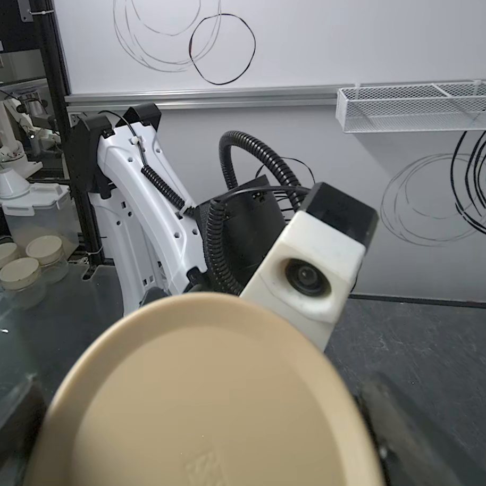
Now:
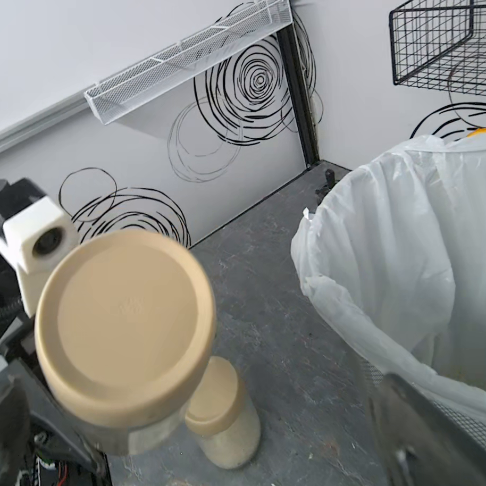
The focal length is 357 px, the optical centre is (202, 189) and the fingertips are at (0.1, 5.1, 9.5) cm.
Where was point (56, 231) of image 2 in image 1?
[325, 279]
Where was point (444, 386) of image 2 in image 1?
out of view
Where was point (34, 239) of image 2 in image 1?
[296, 260]
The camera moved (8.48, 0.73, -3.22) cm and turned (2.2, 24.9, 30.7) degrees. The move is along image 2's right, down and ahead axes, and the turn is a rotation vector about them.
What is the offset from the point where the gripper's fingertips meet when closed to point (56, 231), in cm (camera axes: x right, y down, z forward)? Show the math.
Match in image 1: (325, 279)
Lens distortion: small
Without the rotation = (325, 279) rotated by (-2.2, -24.9, -30.7) degrees = (202, 255)
Disparity in x = 202 - 56 = 146 px
Pixels from centre = 202 - 202 = 0 px
Depth = (focal length × move right - pixels from centre × move ahead) / disparity = (357 × 8.48 - 0 × (-3.22)) / 146 = (3027.36 - 0) / 146 = 3027.36 / 146 = 20.7 cm
Right of the camera = (x - centre x) × depth / focal length = (56 - 202) × 20.7 / 357 = -8.5 cm
Down from the camera = (y - centre y) × depth / focal length = (231 - 189) × 20.7 / 357 = 2.4 cm
Offset = (right, down, depth) - fingertips = (-8.5, 2.4, 20.7) - (0.1, 5.1, 9.5) = (-8.6, -2.7, 11.2) cm
Between the fingers? no
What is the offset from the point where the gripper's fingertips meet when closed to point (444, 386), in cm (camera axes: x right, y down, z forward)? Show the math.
Match in image 1: out of view, so can't triangulate
Estimated depth ≈ 19.8 cm
Right of the camera ≈ 13.5 cm
Down from the camera ≈ 10.2 cm
Offset = (right, down, depth) - fingertips = (13.5, 10.2, 19.8) - (0.1, 5.1, 9.5) = (13.4, 5.1, 10.3) cm
Between the fingers? no
